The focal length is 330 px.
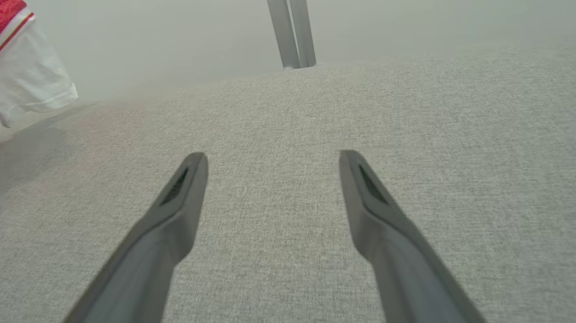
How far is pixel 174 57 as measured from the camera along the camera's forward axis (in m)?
0.755

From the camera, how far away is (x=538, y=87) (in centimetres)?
27.4

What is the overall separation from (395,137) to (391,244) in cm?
18.9

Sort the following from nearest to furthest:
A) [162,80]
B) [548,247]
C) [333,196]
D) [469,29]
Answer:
[548,247] → [333,196] → [469,29] → [162,80]

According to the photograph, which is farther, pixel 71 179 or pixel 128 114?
pixel 128 114

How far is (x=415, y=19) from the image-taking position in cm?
62.8

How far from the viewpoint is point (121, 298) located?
61 mm

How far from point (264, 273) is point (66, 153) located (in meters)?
0.288

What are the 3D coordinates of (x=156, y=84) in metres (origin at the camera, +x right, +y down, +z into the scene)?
(-0.335, -0.197, 0.808)

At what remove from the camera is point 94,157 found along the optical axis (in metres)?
0.323

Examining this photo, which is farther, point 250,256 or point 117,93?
point 117,93

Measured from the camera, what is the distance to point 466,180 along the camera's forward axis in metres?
0.213

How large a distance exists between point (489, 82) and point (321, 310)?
0.244 meters

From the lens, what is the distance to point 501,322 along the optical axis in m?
0.154

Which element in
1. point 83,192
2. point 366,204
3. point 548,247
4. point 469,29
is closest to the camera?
point 366,204

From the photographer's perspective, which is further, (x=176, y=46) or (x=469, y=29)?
(x=176, y=46)

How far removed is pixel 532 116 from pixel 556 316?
150 mm

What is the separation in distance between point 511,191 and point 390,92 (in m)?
0.140

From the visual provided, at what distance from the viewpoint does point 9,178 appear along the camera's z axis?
0.334 metres

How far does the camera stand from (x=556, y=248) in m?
0.173

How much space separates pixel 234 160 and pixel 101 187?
0.124 metres

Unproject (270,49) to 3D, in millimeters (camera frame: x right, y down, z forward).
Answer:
(-37, -247, 710)

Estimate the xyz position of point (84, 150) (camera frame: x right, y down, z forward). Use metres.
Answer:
(-0.221, -0.011, 0.341)
